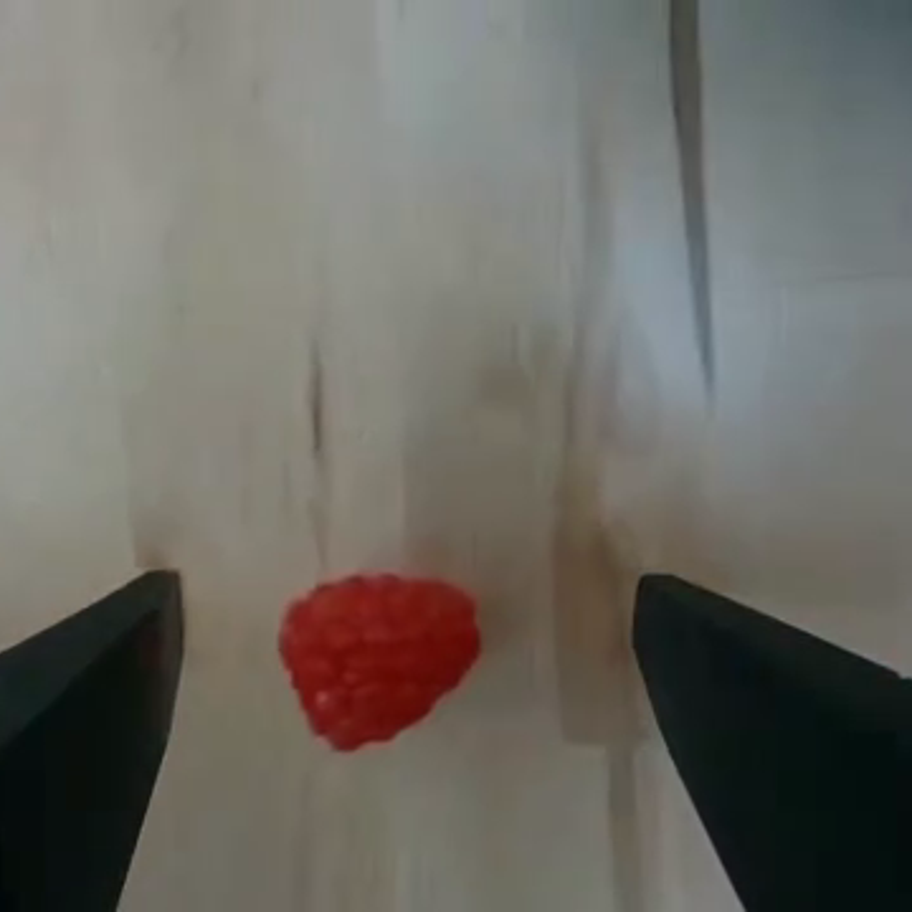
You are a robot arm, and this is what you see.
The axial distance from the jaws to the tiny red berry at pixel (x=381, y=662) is 8 millimeters.
